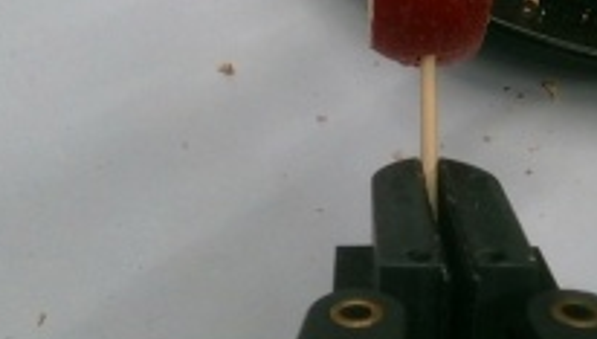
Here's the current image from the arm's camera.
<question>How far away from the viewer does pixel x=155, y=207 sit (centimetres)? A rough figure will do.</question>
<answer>16 centimeters.</answer>
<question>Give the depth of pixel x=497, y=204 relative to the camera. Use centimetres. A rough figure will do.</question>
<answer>9 centimeters.</answer>
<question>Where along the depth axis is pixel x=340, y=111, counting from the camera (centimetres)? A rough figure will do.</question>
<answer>18 centimeters.</answer>
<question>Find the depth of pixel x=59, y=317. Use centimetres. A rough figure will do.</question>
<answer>14 centimeters.</answer>
